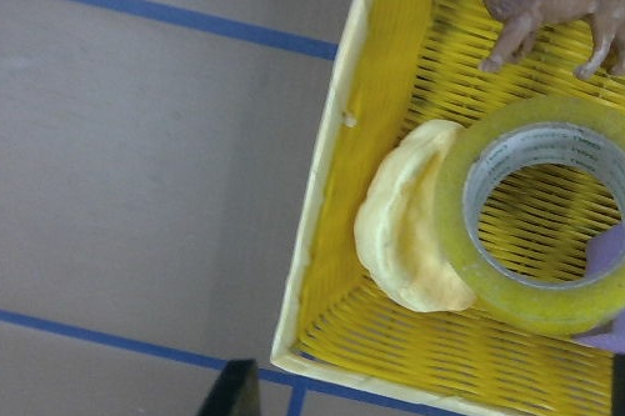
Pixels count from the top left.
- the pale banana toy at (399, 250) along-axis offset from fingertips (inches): 6
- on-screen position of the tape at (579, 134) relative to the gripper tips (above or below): above
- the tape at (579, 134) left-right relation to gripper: right
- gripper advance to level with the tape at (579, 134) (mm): 121
